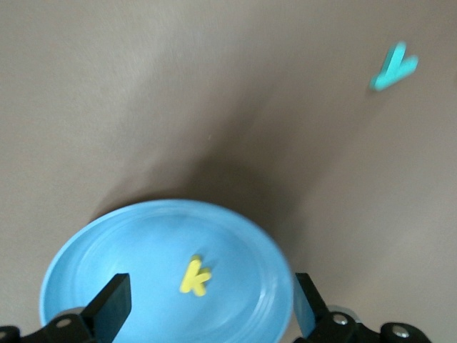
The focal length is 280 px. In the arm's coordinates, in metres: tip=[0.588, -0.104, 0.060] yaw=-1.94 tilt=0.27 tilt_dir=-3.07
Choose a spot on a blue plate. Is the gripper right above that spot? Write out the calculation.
Blue plate: at (143, 244)
Spot straight below the gripper: (208, 228)
Offset right in the image ≈ -0.052 m
Offset up in the image ≈ -0.010 m
Image right, in the arm's axes = (cos(yaw), sin(yaw)) = (cos(-1.94), sin(-1.94)) = (-0.361, -0.933)
Image up, in the arm's axes = (-sin(yaw), cos(yaw)) = (0.933, -0.361)
Move = offset right * image right + offset up * image up = -0.052 * (-0.361, -0.933) + (-0.010) * (0.933, -0.361) = (0.009, 0.052) m
New position = tip + move = (0.588, -0.104) + (0.009, 0.052) = (0.597, -0.052) m
Distance to move = sqrt(0.009^2 + 0.052^2) = 0.053 m
Lined up (within 0.02 m)? 0.053 >= 0.02, so no
